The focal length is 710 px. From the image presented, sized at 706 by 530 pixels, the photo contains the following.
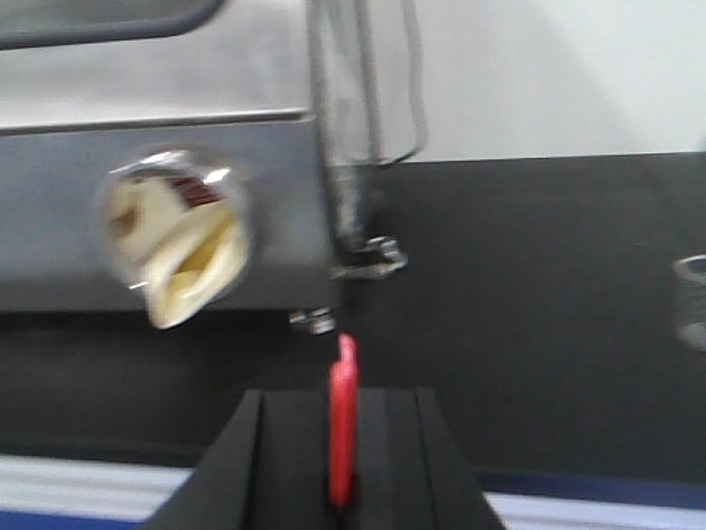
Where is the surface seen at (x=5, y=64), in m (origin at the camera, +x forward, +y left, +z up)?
(0.646, 0.315, 0.182)

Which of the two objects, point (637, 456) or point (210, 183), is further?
point (210, 183)

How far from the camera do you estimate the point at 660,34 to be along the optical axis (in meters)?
1.063

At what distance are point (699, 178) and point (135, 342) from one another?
2.591 feet

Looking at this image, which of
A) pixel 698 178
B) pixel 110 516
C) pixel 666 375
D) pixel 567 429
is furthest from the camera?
pixel 698 178

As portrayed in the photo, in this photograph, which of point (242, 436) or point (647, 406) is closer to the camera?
point (242, 436)

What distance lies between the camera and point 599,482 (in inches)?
20.95

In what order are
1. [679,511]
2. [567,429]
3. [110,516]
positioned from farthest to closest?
[110,516]
[567,429]
[679,511]

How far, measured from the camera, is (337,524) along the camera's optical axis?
9.0 cm

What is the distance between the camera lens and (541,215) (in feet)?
3.153

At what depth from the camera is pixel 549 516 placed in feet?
1.862

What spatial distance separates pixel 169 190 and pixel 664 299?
0.506 meters

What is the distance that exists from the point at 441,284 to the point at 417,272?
0.043 meters

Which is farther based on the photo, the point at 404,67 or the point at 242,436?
the point at 404,67

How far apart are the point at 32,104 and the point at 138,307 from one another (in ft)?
0.738

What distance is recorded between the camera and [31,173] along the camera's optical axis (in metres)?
0.683

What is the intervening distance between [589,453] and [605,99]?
72.4cm

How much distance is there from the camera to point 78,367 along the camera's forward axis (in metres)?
0.732

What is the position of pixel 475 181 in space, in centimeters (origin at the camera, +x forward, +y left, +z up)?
(110.2, -18.8, 12.8)

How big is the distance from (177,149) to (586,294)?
0.445 m

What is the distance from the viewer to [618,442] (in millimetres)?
561

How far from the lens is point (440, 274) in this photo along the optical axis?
32.93 inches

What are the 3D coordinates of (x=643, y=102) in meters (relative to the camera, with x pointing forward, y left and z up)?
(1.110, -0.445, 0.250)
